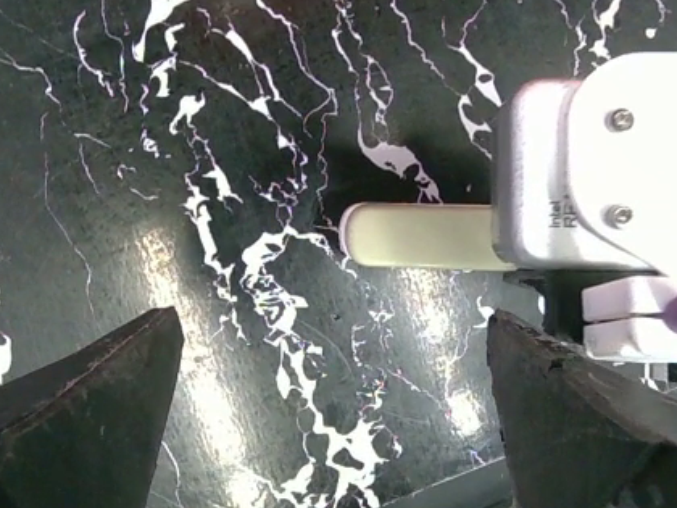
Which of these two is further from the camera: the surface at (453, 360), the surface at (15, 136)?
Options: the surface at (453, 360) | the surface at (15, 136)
the surface at (453, 360)
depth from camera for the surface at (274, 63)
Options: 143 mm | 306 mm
306 mm
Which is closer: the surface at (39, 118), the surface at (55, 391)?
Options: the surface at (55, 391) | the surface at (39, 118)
the surface at (55, 391)
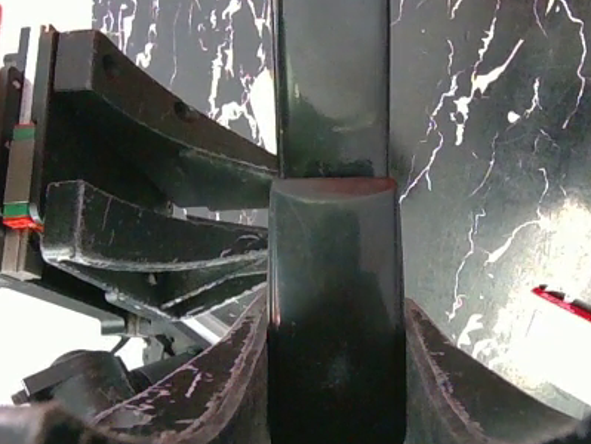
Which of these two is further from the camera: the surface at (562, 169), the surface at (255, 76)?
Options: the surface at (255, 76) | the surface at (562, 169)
the surface at (255, 76)
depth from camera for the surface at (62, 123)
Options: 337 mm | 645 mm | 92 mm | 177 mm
177 mm
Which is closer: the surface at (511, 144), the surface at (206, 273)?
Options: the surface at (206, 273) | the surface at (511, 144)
the surface at (206, 273)
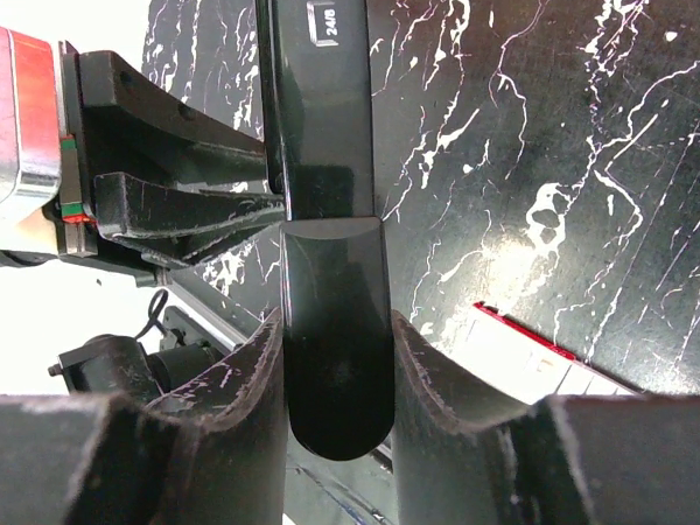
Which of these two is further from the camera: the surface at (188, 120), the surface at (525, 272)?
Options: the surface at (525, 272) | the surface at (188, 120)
the surface at (525, 272)
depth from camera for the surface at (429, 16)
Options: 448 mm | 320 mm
320 mm
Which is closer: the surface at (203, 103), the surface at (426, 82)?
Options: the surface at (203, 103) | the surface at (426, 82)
the surface at (426, 82)
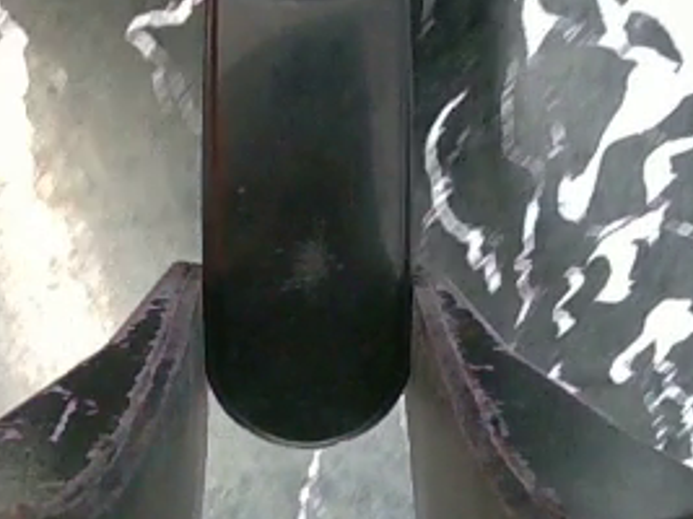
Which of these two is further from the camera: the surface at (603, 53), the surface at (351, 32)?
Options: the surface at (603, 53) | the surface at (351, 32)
the surface at (603, 53)
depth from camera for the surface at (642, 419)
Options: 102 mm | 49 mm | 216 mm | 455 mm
216 mm
